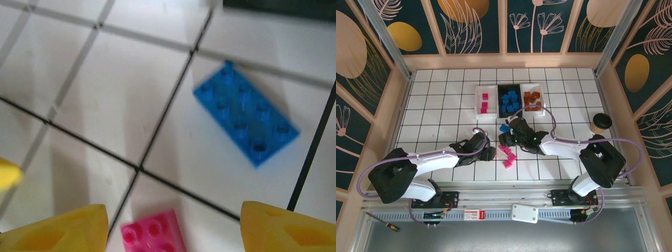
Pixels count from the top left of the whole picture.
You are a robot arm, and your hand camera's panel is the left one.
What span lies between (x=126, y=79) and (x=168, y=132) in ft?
0.20

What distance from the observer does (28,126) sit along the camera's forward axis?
21.5cm

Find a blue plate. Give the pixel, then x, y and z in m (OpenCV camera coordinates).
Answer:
(245, 119), at (0.046, -0.004, 0.141)

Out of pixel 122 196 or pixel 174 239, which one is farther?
pixel 122 196

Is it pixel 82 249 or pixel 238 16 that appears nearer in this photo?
pixel 82 249

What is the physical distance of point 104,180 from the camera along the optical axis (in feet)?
0.59

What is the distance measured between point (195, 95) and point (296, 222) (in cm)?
10.0

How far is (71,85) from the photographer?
21.3cm

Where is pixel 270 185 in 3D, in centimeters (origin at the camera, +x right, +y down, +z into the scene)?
(6.4, 3.7, 14.6)

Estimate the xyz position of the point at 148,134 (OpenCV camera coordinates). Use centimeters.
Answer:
(-1.4, 0.6, 17.8)

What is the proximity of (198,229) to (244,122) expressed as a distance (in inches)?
2.89

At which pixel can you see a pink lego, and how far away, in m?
(154, 243), 0.139 m

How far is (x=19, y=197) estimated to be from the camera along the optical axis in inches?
7.77

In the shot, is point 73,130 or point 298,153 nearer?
point 298,153

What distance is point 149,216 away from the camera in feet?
0.53

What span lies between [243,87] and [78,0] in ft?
0.64

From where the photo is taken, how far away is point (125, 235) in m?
0.14

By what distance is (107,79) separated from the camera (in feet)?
0.66

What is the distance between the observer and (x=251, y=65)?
0.17 metres
